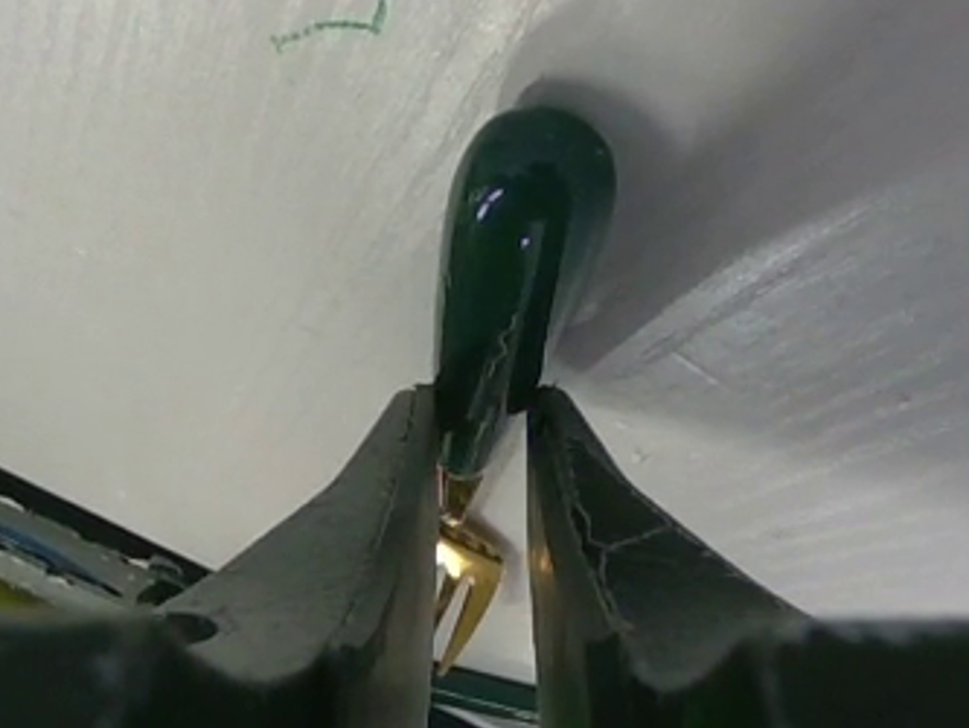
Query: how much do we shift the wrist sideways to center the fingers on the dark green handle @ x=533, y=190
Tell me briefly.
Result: Estimate: 0.2 inches right.
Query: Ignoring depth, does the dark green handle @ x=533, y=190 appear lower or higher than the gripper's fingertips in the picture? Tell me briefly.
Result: In the picture, the dark green handle @ x=533, y=190 appears higher than the gripper's fingertips.
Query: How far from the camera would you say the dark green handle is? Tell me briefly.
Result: Roughly 3.9 inches from the viewpoint.
